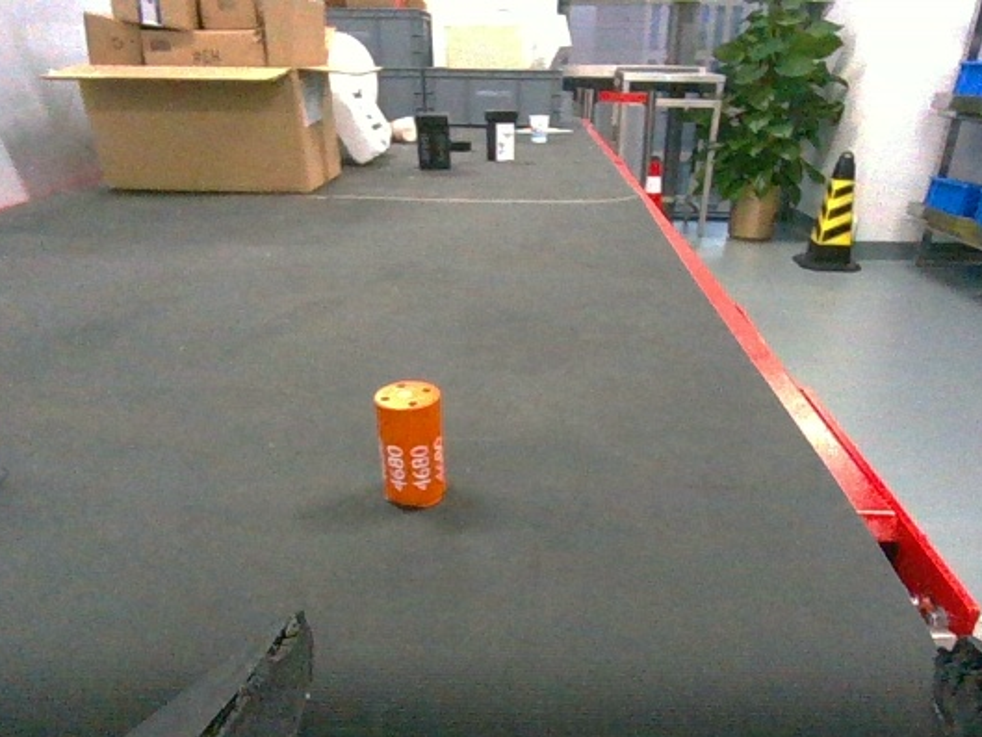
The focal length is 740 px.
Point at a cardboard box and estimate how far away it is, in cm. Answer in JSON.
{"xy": [112, 41], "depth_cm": 153.8}
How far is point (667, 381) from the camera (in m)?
0.747
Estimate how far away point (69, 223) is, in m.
1.344
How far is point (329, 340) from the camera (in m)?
0.830
